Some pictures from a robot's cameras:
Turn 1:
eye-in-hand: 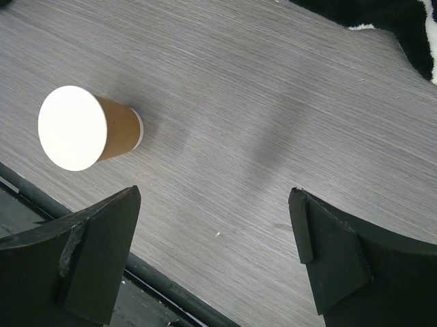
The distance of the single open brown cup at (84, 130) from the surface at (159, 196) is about 13.1 centimeters.
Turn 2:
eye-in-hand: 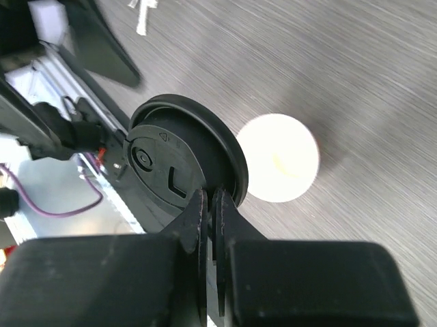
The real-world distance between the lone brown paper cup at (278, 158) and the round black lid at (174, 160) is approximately 23.3 centimeters.
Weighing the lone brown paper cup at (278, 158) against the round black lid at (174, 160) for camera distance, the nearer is the round black lid.
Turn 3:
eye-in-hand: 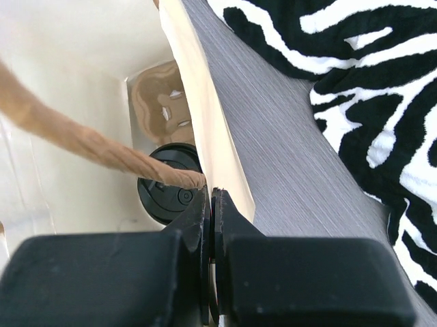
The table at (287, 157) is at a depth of 40.9 centimeters.
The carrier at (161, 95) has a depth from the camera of 35.1 centimeters.
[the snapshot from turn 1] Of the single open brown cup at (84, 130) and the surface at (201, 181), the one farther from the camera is the surface at (201, 181).
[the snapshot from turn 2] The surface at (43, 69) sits 65.2 centimeters from the camera.
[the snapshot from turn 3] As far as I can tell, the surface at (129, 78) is 34.2 centimeters from the camera.
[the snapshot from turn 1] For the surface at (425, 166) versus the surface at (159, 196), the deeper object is the surface at (159, 196).
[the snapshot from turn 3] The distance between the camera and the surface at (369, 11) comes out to 29.5 centimeters.
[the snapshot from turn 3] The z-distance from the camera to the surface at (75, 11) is 21.1 centimeters.
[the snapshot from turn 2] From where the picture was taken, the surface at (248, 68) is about 36.8 centimeters away.
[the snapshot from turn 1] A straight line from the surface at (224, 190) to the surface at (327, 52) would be 19.5 centimeters long.
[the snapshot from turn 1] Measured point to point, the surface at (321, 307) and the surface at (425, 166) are 23.8 centimeters apart.
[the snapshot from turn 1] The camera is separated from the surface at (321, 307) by 10.9 centimeters.
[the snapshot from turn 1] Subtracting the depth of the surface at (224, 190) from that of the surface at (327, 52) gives -5.0 centimeters.
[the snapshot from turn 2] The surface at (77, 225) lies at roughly 63.6 centimeters from the camera.
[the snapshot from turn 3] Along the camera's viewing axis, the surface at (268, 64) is 42.3 centimeters out.
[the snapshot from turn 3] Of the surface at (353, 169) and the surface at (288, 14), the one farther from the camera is the surface at (353, 169).
